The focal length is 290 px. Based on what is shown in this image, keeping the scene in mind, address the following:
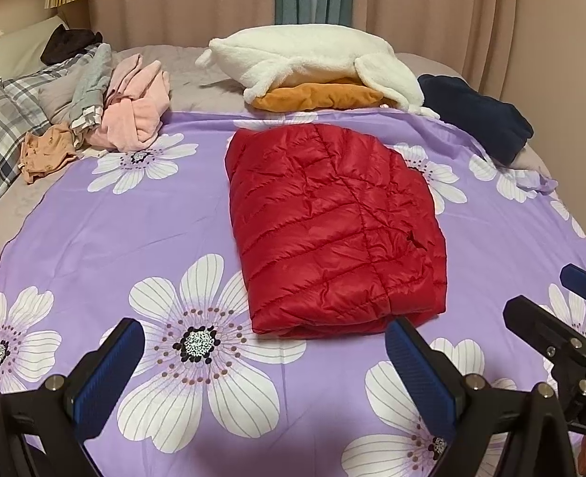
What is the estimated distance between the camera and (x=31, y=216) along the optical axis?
0.399m

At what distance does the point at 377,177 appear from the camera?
0.314 m

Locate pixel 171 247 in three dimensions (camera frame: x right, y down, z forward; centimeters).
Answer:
(-17.3, 1.2, 38.3)

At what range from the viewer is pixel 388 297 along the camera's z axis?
0.251 m

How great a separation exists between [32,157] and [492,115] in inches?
44.98

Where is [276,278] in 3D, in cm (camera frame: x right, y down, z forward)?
(-1.5, 3.7, 26.4)

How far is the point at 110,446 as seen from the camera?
0.609 ft

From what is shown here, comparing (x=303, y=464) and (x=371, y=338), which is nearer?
(x=303, y=464)

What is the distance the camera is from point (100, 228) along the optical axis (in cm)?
39.5

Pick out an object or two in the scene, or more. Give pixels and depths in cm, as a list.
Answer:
- white garment (305,55): 54.8 cm
- purple sheet (126,232): 39.5 cm
- red jacket (333,232): 27.9 cm

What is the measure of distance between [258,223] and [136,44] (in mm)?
1129

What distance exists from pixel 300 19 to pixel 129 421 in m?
1.177

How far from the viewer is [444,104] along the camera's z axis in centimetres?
58.1

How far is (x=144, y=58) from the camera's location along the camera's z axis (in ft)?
2.603

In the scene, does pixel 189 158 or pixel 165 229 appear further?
pixel 189 158

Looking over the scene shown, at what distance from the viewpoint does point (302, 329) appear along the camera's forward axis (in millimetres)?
287

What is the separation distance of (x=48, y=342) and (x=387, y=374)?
411 millimetres

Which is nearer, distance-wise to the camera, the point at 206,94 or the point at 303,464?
the point at 303,464
